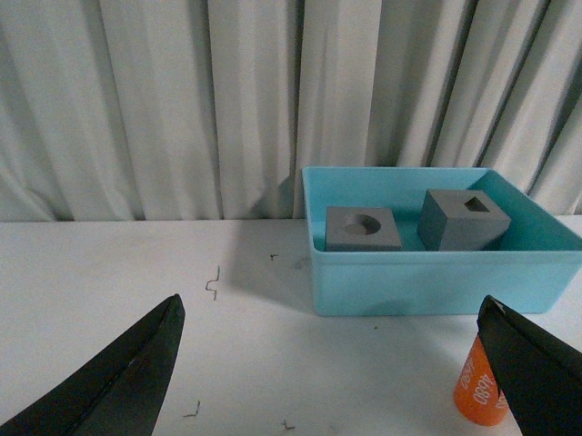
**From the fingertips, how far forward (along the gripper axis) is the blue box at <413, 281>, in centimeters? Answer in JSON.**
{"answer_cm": 24.3}

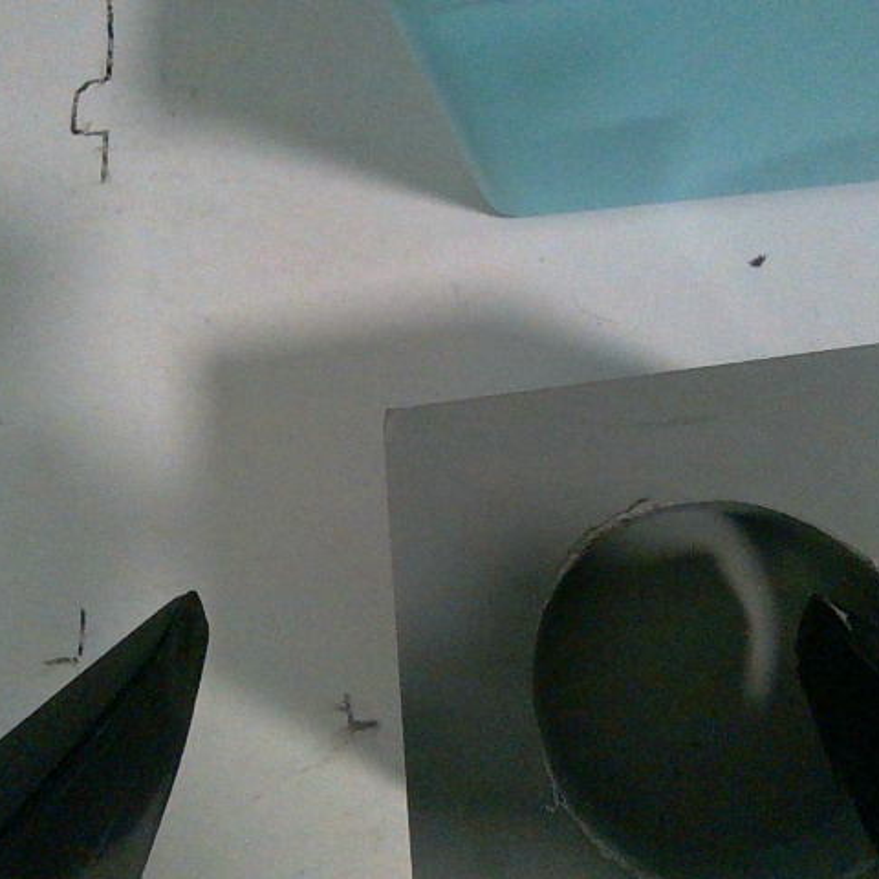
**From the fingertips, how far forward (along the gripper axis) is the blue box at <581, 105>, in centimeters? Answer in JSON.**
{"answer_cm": 7.9}

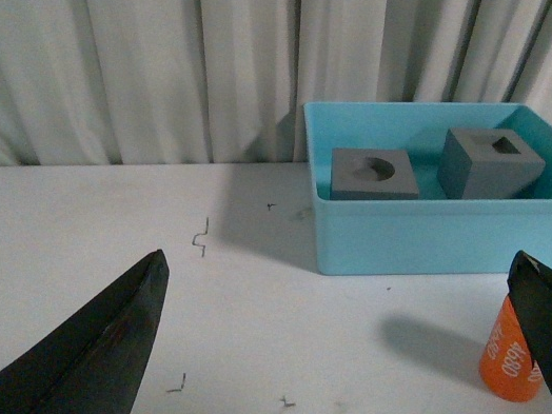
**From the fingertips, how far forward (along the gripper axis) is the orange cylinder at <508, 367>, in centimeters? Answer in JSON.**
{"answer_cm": 12.0}

